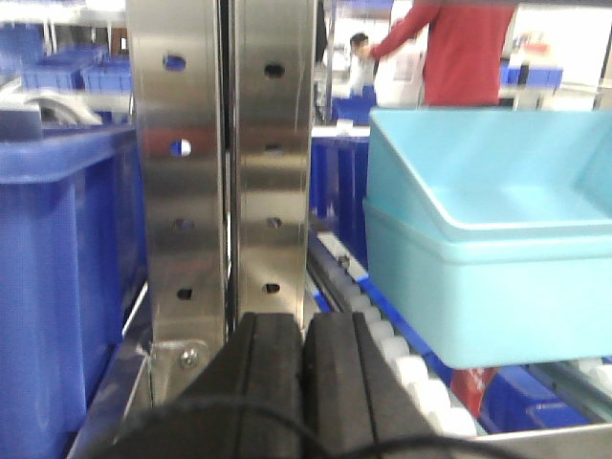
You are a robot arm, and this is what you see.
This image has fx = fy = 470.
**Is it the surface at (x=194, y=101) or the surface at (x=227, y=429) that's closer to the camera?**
surface at (x=227, y=429)

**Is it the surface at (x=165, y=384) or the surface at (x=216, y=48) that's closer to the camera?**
surface at (x=216, y=48)

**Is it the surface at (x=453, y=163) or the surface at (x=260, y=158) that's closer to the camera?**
surface at (x=260, y=158)

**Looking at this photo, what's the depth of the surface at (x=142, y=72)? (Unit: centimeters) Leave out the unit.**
26

